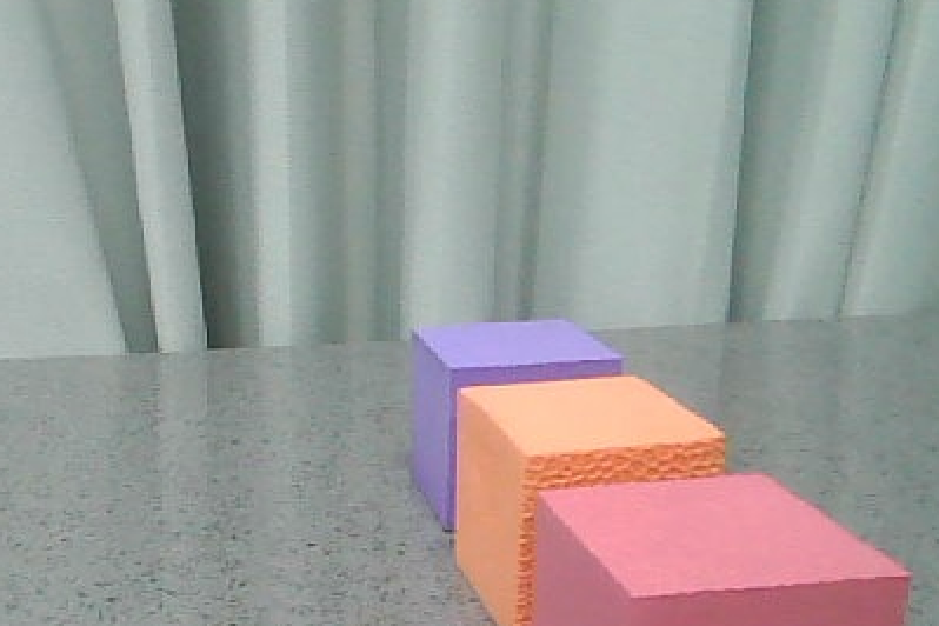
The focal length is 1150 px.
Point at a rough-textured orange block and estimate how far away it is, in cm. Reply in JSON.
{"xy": [601, 429], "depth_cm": 32.1}
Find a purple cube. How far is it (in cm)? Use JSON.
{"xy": [464, 356], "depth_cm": 40.1}
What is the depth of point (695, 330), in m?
0.661
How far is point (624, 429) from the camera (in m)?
0.321
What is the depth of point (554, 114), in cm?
66.0
